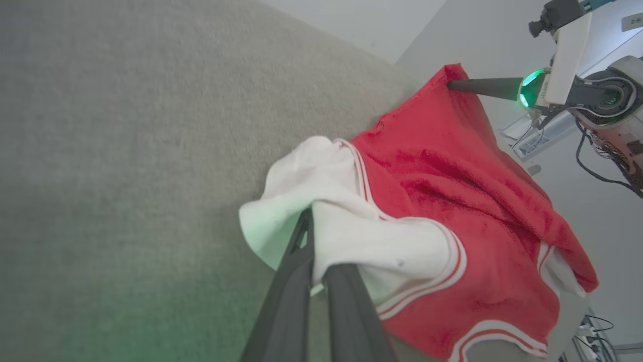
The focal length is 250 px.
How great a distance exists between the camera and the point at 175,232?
104 mm

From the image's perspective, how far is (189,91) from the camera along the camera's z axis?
0.477 ft

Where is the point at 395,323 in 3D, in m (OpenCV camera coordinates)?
(0.044, 0.087, 0.140)

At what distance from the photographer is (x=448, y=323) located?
0.157 metres

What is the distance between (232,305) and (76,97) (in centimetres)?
12.1

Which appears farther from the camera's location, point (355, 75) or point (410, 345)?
point (355, 75)

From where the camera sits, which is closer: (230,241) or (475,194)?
(230,241)

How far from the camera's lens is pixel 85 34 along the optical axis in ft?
0.440

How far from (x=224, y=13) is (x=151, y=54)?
0.097 m

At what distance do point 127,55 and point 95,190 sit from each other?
0.089 m

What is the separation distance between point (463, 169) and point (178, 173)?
0.238 m

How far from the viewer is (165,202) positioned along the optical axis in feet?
0.352

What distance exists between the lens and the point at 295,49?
237 mm

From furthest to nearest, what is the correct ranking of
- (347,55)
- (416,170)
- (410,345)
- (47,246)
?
1. (347,55)
2. (416,170)
3. (410,345)
4. (47,246)

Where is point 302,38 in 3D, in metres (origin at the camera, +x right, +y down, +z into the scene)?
(-0.018, -0.140, 0.258)

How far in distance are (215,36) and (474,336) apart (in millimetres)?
289

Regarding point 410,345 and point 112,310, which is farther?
point 410,345

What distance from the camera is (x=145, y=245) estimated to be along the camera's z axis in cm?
9.6

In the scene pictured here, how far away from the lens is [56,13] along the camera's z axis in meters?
0.133

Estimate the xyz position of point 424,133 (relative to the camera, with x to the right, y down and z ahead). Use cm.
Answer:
(10.6, -3.9, 24.8)

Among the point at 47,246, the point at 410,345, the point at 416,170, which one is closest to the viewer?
the point at 47,246

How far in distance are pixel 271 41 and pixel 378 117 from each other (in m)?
0.122

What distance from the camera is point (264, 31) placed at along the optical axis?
22.9 cm
